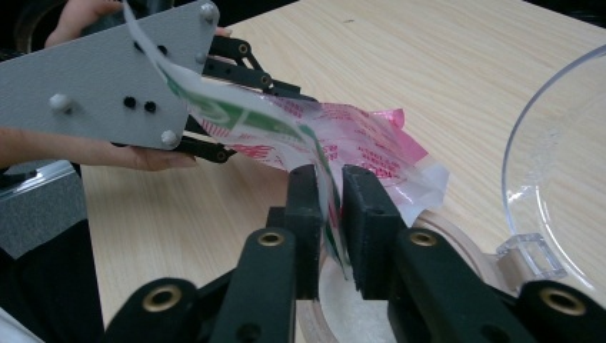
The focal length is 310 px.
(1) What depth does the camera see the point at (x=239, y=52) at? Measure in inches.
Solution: 7.3 in
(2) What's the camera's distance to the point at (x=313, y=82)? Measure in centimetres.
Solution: 36.1 cm
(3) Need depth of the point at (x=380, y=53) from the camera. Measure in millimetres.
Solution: 385 mm
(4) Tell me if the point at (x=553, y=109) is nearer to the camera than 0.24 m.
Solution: yes
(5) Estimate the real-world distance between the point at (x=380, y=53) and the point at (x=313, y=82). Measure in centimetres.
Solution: 9.8 cm
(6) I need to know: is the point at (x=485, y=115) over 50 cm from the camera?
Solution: no
